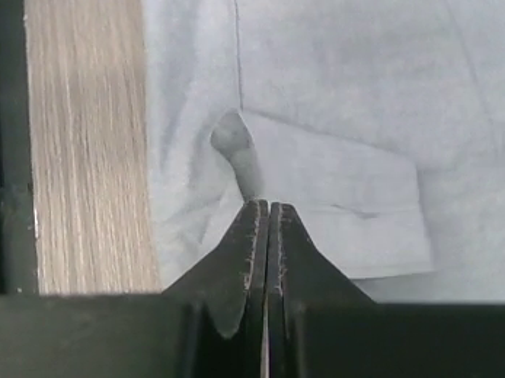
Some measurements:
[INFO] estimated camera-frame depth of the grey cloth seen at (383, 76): 44.7cm
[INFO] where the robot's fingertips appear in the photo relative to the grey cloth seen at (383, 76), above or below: below
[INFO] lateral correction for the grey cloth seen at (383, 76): right
